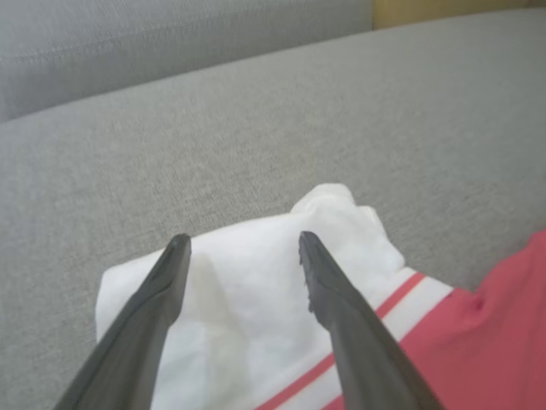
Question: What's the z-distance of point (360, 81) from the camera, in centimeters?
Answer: 21.9

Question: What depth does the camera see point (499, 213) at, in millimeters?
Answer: 162

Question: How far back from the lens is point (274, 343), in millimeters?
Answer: 105

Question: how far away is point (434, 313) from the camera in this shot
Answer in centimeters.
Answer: 11.4

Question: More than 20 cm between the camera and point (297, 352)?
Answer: no

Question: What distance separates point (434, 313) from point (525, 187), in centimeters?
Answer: 11.9

